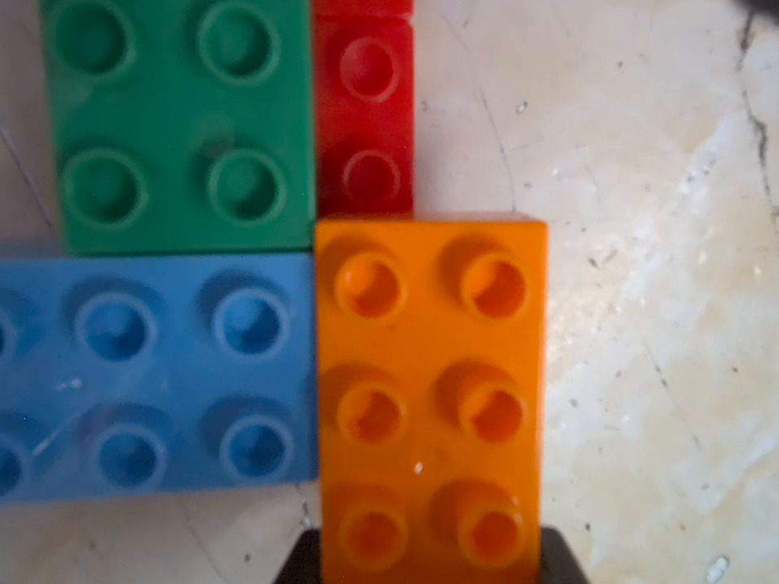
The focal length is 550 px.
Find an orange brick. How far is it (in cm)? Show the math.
Location: (425, 290)
Endpoints: (320, 449), (540, 449)
Size in the image = 540 - 320 = 220 px
Real size ≈ 3.0 cm
Depth = focal length · real size / size in the image = 550 · 3.0 / 220 = 7.5 cm
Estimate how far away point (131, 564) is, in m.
0.116
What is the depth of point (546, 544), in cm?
8.8
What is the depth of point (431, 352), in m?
0.073
